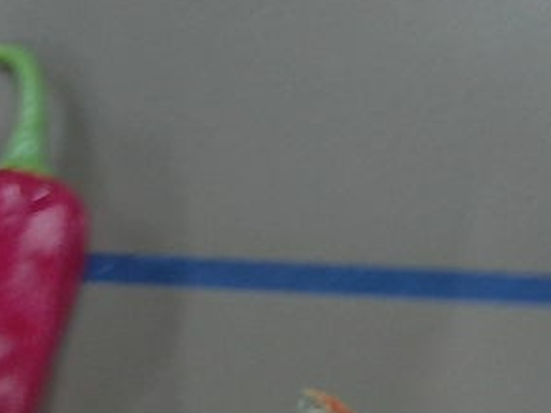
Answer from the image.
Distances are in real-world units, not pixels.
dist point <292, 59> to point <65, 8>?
82 mm
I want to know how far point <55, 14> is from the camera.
314 mm
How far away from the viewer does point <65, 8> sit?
313 mm
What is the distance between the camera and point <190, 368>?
302 mm
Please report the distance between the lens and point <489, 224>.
287 mm
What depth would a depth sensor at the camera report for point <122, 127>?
307 mm
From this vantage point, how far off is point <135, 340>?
306 mm
